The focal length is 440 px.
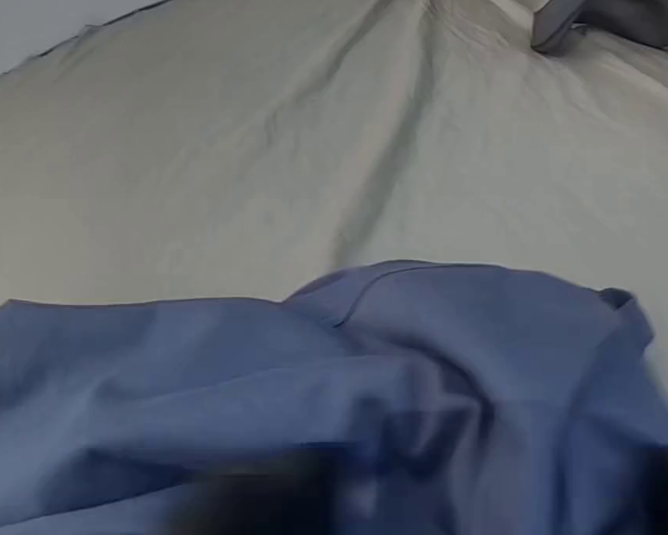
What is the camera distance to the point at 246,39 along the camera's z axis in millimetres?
526

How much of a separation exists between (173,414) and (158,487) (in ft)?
0.107

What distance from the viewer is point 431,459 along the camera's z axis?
125 mm

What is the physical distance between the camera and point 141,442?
14.9cm

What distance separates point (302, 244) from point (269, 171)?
80 mm

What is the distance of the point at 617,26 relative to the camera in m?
0.376

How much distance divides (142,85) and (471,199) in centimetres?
44.3

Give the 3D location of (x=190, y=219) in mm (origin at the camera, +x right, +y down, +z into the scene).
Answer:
(-92, -28, 276)

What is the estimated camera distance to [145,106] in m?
0.438

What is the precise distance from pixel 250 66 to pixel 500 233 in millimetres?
355

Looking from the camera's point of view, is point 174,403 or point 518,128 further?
point 518,128

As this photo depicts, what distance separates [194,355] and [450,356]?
0.101 m

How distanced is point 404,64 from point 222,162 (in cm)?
18.6

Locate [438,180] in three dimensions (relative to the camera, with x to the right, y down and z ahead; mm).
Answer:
(59, -50, 248)

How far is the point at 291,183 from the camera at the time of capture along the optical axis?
277 mm

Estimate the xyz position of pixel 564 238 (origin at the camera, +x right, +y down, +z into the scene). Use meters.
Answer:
(0.112, -0.014, 0.196)

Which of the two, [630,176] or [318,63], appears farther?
[318,63]

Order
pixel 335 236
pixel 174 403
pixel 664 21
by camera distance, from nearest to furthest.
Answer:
pixel 174 403, pixel 335 236, pixel 664 21

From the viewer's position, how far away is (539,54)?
35.6 centimetres

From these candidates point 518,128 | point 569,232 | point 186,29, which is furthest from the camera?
point 186,29

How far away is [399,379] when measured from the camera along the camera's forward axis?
136 millimetres

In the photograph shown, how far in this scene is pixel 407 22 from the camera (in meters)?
0.465
